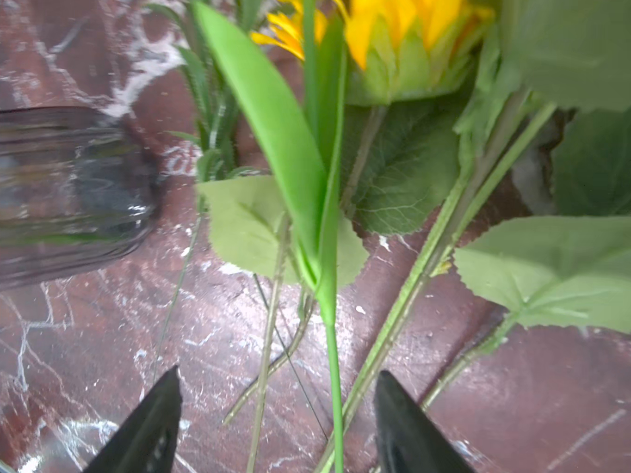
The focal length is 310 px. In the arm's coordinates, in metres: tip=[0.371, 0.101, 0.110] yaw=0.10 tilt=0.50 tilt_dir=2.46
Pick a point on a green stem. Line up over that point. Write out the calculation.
Green stem: at (280, 260)
Spot straight below the gripper: (336, 281)
Error right in the image ≈ -0.022 m
Error up in the image ≈ 0.018 m
Image right, in the arm's axes = (cos(yaw), sin(yaw)) = (cos(0.10), sin(0.10)) = (0.995, 0.100)
Image up, in the arm's axes = (-sin(yaw), cos(yaw)) = (-0.100, 0.995)
Move = error right × image right + error up × image up = -0.022 × (0.995, 0.100) + 0.018 × (-0.100, 0.995) = (-0.024, 0.016) m
Target = tip + move = (0.371, 0.101) + (-0.024, 0.016) = (0.347, 0.117) m
Length of the move = √((-0.024)² + 0.016²) = 0.029 m
Lined up already (within 0.02 m)? 0.029 ≥ 0.02, so no
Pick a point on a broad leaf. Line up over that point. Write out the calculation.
Broad leaf: at (620, 154)
Spot straight below the gripper: (336, 281)
Error right in the image ≈ 0.107 m
Error up in the image ≈ 0.068 m
Image right, in the arm's axes = (cos(yaw), sin(yaw)) = (cos(0.10), sin(0.10)) = (0.995, 0.100)
Image up, in the arm's axes = (-sin(yaw), cos(yaw)) = (-0.100, 0.995)
Move = error right × image right + error up × image up = 0.107 × (0.995, 0.100) + 0.068 × (-0.100, 0.995) = (0.100, 0.078) m
Target = tip + move = (0.371, 0.101) + (0.100, 0.078) = (0.471, 0.179) m
Length of the move = √(0.100² + 0.078²) = 0.127 m
Lined up already (within 0.02 m)? 0.127 ≥ 0.02, so no
